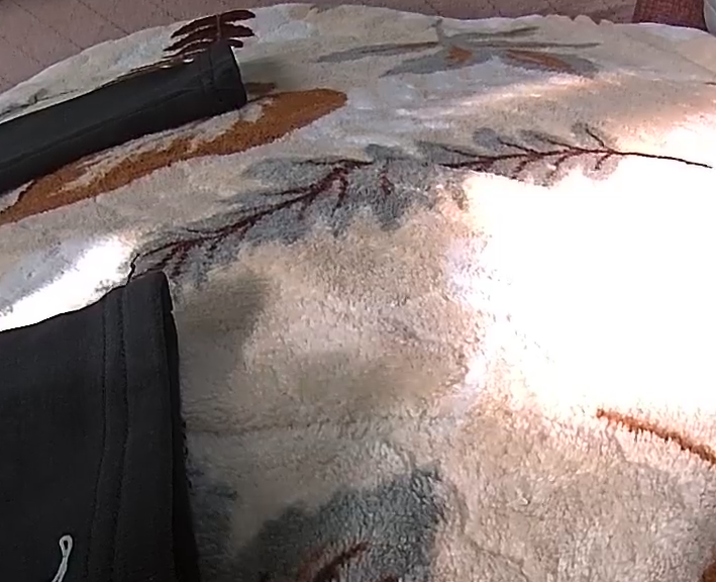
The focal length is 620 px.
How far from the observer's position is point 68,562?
0.107 m

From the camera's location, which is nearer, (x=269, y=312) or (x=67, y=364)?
(x=67, y=364)

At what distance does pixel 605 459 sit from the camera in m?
0.121

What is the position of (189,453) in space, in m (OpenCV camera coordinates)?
(-0.040, 0.035, 0.138)

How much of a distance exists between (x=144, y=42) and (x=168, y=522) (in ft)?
1.483

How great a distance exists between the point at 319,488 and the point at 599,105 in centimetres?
24.7

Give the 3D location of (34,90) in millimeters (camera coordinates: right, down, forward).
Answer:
(-267, -179, 444)

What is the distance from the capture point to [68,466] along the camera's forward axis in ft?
0.416

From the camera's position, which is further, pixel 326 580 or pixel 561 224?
pixel 561 224

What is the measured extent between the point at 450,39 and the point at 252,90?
0.478 feet

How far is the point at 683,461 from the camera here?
11.8 cm

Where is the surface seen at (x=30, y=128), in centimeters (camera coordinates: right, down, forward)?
(-19.1, -10.5, 32.0)

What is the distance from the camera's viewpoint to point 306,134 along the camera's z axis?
0.892ft

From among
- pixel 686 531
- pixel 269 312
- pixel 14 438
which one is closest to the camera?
pixel 686 531

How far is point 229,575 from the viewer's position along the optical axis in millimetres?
111

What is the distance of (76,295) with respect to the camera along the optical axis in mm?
198

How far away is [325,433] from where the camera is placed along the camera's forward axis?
0.136 meters

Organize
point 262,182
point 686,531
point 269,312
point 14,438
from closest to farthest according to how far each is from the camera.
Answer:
point 686,531 → point 14,438 → point 269,312 → point 262,182

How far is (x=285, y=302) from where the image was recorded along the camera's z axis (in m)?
0.176

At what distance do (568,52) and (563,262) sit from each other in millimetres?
265

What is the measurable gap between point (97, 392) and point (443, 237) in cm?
11.1

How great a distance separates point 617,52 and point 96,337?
37.6 centimetres

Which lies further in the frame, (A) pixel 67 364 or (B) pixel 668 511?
(A) pixel 67 364
